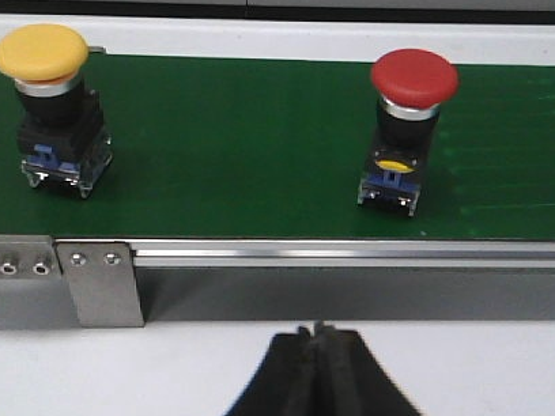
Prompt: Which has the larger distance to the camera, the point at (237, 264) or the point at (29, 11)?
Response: That's the point at (29, 11).

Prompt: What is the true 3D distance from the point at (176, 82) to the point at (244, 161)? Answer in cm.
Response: Estimated: 8.0 centimeters.

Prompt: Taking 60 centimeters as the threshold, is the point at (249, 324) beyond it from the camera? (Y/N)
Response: N

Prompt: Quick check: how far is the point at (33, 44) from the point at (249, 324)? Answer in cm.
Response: It's about 17.8 centimeters.

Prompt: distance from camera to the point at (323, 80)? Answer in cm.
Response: Close to 41.3 centimeters.

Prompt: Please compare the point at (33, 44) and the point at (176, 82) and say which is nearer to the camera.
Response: The point at (33, 44) is nearer.

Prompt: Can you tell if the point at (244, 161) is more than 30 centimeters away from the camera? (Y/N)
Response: Y

